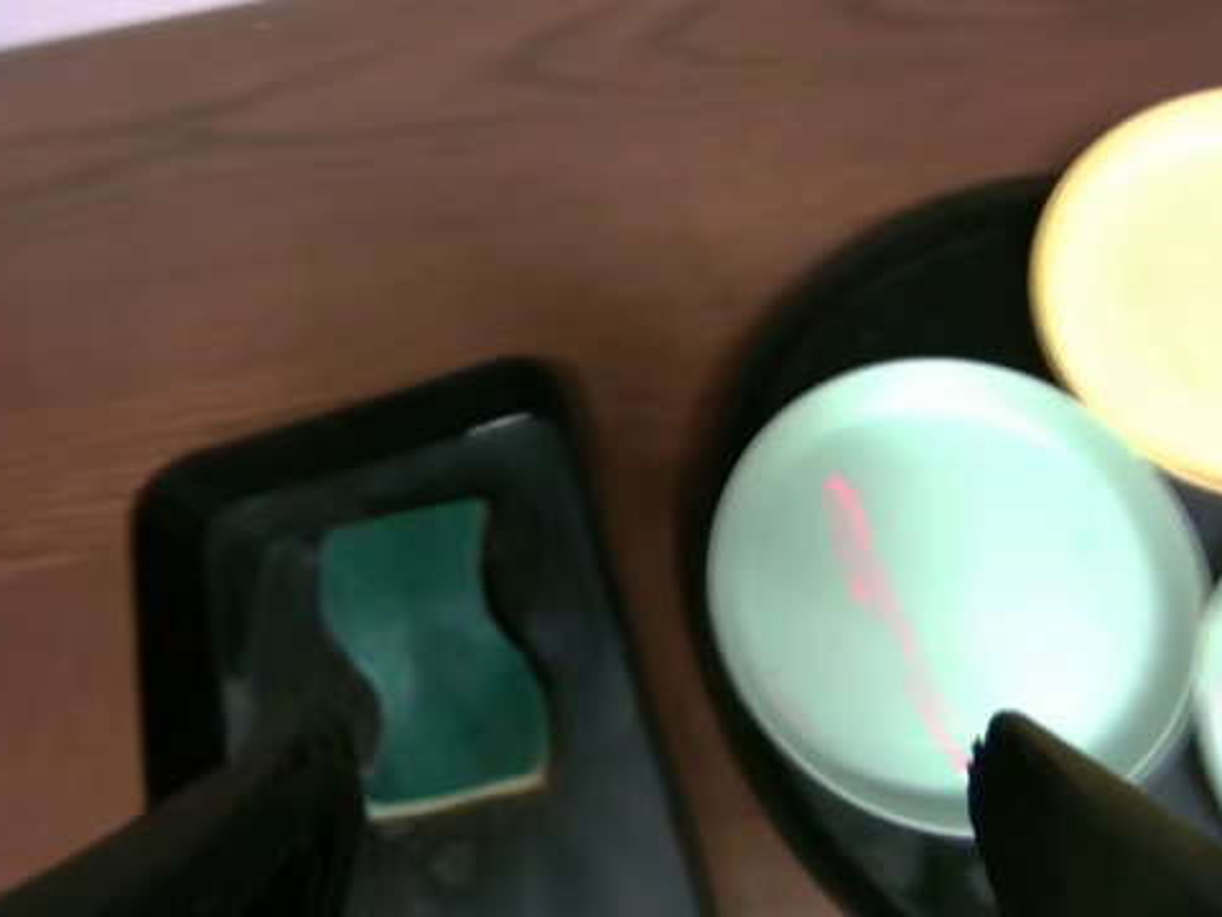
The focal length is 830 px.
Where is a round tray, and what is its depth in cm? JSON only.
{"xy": [917, 294], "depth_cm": 38.5}
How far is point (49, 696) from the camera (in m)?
0.352
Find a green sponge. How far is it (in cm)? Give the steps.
Location: (464, 737)
Opposite edges: (400, 512), (467, 800)
Apparent size = sqrt((467 - 400)**2 + (800 - 512)**2) = 296 px
Actual size ~ 11.4 cm
Distance = focal length * actual size / apparent size = 830 * 11.4 / 296 = 32.0 cm
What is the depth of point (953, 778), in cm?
30.7
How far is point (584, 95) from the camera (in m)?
0.456
